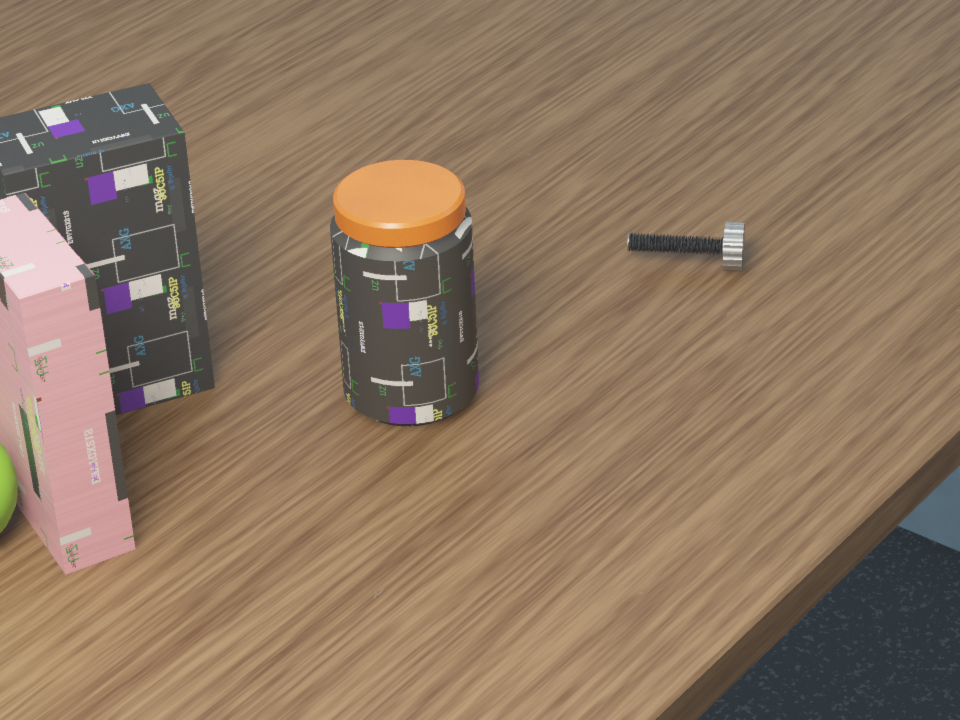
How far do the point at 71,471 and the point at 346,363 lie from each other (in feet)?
0.606

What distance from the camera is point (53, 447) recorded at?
1226mm

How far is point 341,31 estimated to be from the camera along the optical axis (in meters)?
1.759

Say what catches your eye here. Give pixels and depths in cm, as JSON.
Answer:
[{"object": "jar", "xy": [405, 292], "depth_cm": 130.9}, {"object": "box", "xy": [58, 394], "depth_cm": 121.2}]

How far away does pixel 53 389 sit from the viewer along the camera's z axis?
1210mm

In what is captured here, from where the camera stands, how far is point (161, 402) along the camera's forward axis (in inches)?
54.78

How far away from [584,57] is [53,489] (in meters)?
0.616

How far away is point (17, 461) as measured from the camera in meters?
1.285

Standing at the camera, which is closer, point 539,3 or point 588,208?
point 588,208

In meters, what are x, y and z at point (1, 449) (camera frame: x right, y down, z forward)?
(-0.244, 0.046, 1.275)

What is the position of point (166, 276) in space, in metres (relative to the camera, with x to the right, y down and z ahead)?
(-0.169, -0.045, 1.350)

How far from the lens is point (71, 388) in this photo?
1.215 meters

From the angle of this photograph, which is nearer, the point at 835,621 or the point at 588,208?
the point at 588,208

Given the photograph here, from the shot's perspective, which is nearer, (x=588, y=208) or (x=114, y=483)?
(x=114, y=483)

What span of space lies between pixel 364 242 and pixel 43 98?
0.473 m

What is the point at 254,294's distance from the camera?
1481mm

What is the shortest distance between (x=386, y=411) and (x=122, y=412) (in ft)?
0.493

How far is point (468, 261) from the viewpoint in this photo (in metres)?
1.327
